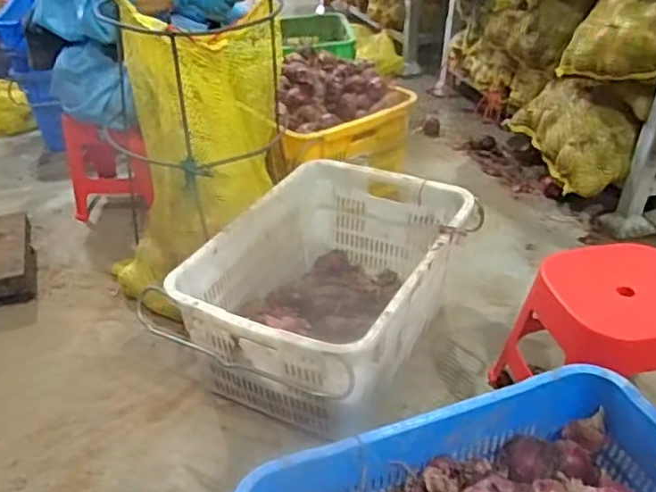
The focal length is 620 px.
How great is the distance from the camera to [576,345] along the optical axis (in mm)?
1028

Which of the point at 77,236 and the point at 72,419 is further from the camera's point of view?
the point at 77,236

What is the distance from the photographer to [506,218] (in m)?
1.858

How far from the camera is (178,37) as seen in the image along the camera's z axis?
116.7 cm

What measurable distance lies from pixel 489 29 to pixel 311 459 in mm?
1662

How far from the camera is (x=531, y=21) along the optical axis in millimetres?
1889

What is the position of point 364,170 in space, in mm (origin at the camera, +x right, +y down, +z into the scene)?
(86, -174, 1521)

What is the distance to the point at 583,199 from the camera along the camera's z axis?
1.802 meters

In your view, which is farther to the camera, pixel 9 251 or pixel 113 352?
pixel 9 251

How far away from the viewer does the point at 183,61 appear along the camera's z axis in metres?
1.186

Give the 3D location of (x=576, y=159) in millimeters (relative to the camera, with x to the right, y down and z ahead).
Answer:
(674, -228, 1746)

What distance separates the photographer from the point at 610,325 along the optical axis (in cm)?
101.9

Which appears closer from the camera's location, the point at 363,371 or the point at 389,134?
the point at 363,371

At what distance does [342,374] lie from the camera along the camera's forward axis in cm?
100.0

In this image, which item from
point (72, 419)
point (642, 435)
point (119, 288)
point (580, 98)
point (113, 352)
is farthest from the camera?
point (580, 98)

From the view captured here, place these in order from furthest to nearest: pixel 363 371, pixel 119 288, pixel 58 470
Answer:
pixel 119 288 > pixel 58 470 > pixel 363 371

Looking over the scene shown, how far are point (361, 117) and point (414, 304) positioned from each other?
79.1 centimetres

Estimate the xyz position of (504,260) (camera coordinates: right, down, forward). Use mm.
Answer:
(471, 44, 1676)

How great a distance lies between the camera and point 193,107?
123.9cm

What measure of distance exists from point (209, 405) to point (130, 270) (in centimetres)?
48.9

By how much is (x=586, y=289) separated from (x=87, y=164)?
1580 mm

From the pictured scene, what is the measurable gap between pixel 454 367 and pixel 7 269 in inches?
43.25

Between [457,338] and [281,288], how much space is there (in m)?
0.426
